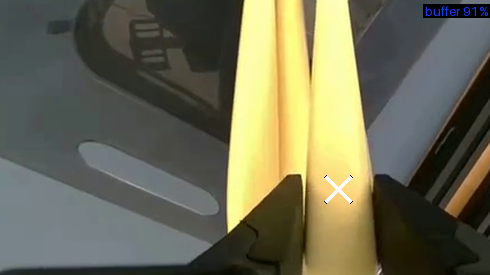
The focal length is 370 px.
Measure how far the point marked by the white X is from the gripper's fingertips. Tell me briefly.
Distance is 1.2 cm.
